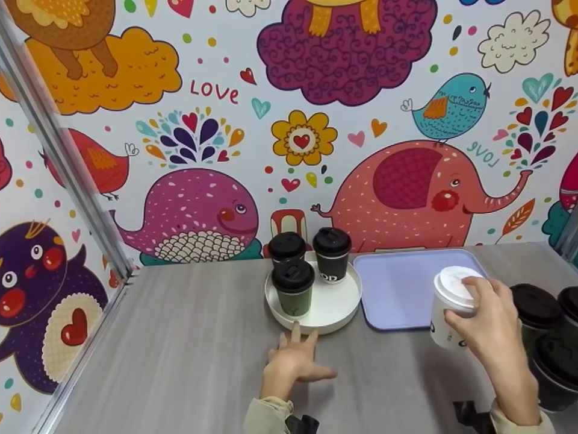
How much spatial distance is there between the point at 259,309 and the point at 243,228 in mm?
211

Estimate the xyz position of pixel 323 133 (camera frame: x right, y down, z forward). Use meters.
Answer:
(0.075, -0.181, 0.678)

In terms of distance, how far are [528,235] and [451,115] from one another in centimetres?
43.1

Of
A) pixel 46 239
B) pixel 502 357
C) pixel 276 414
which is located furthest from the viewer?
pixel 46 239

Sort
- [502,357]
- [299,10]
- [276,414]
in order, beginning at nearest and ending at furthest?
[502,357], [276,414], [299,10]

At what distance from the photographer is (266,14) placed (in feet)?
1.80

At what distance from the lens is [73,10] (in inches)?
21.66

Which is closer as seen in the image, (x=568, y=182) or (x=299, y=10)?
(x=299, y=10)

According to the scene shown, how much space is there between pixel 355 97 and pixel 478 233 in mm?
503

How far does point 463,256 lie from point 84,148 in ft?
3.11

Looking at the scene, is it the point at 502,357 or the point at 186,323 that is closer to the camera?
the point at 502,357

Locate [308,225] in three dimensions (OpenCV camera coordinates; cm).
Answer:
(5.2, 2.1, 82.0)

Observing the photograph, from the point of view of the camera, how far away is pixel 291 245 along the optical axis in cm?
70.0

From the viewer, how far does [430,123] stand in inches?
25.96

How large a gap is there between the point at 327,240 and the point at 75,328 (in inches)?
24.30

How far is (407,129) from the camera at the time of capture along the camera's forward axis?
0.67 m

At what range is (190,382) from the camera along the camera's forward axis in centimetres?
60.6

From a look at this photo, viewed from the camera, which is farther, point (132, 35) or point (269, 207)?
point (269, 207)

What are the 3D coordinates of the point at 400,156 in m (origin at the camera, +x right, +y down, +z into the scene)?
(0.251, -0.137, 0.704)

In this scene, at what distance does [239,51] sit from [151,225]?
49.3 centimetres

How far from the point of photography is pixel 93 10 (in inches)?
21.56

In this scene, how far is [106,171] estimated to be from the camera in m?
0.73

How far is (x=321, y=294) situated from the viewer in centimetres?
73.4
